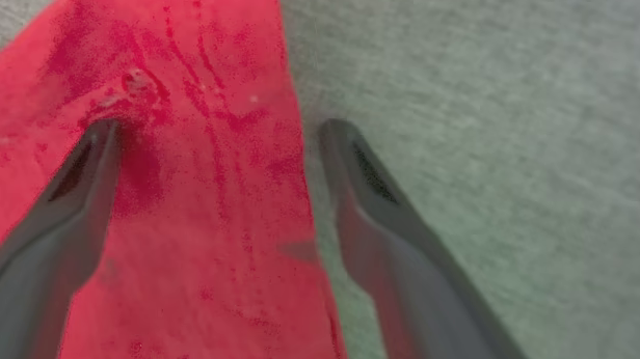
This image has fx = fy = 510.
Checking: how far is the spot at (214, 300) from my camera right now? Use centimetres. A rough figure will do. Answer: 11 cm
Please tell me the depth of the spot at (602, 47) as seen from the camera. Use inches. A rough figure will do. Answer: 4 in
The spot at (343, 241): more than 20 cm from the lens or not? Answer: no
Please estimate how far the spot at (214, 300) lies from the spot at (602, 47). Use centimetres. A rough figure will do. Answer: 9 cm
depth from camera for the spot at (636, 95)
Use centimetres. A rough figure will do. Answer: 10 cm
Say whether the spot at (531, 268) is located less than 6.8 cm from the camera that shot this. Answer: no
